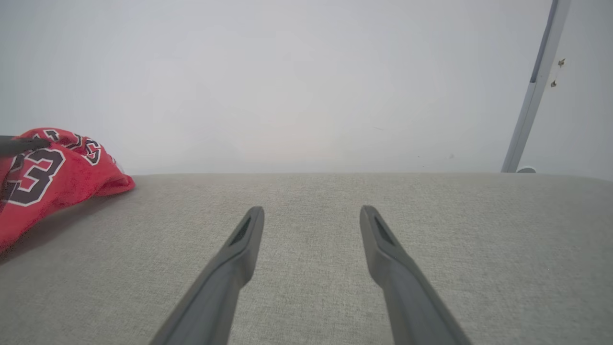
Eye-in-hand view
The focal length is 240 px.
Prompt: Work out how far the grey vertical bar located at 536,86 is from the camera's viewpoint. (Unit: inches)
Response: 16.9 inches.

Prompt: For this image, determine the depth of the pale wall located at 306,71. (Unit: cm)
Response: 44.5 centimeters.

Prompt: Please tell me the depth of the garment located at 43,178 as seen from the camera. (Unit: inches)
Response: 11.4 inches.

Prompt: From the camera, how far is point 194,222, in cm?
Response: 29.2 centimeters.

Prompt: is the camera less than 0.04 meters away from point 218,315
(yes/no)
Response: No.

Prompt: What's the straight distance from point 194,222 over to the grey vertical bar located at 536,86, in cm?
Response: 63.2 centimeters.

